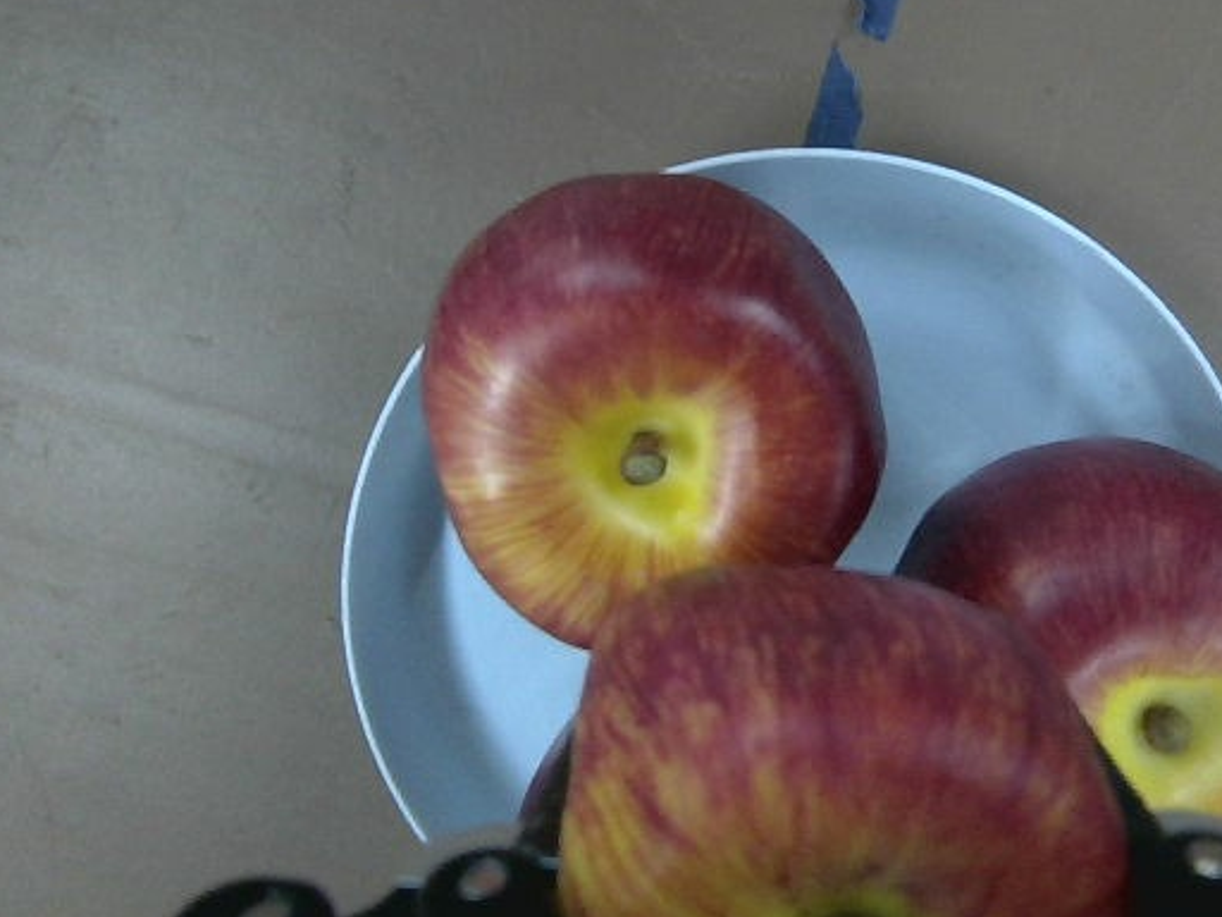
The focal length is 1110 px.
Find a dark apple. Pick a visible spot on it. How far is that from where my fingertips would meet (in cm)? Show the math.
Where the fingertips would meet: at (822, 756), depth ≈ 16.0 cm
Dark apple: at (652, 407), depth ≈ 16.1 cm
Ahead = object depth - fingertip depth = 16.1 - 16.0 = 0.1 cm
Right of the fingertips ≈ -2.5 cm
Down from the fingertips ≈ -5.1 cm
Distance = √(ahead² + right² + down²) = √(0.1² + (-2.5)² + (-5.1)²) = 5.7 cm
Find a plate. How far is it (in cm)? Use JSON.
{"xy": [1013, 335], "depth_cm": 22.4}
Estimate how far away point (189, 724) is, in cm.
24.9
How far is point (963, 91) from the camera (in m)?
0.22
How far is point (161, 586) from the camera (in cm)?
24.4
